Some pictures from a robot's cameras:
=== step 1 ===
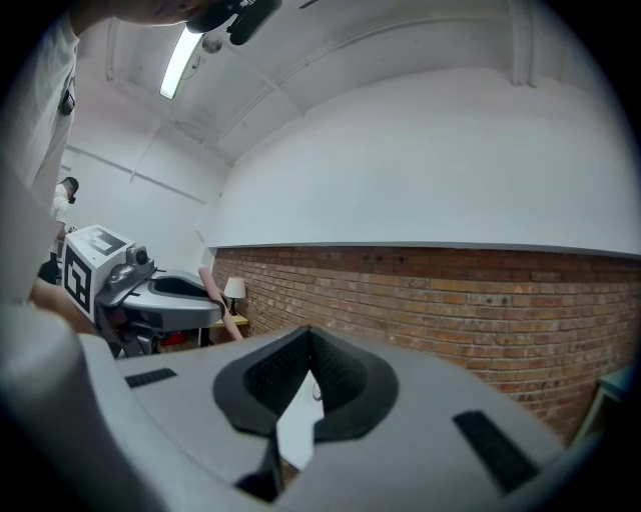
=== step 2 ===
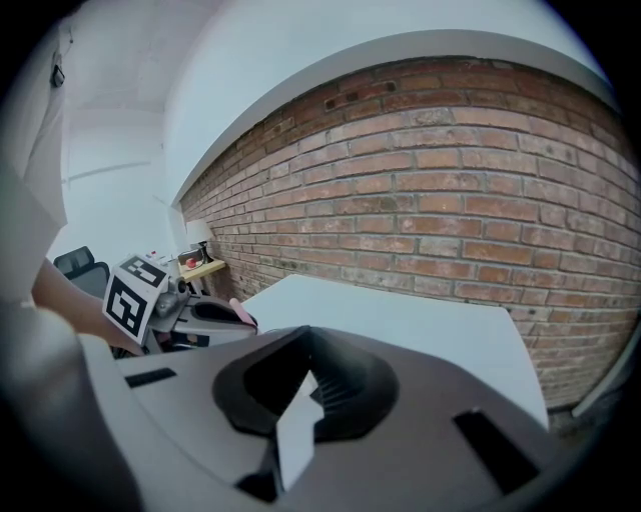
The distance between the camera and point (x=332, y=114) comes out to 15 inches.
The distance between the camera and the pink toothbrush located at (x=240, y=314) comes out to 8 inches.
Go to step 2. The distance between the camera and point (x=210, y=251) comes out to 48 inches.
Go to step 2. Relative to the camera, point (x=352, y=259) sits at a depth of 19 inches.
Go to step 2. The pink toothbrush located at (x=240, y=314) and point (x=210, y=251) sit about 54 inches from each other.
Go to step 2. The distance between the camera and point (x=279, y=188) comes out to 23 inches.
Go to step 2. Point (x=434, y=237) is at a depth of 13 inches.
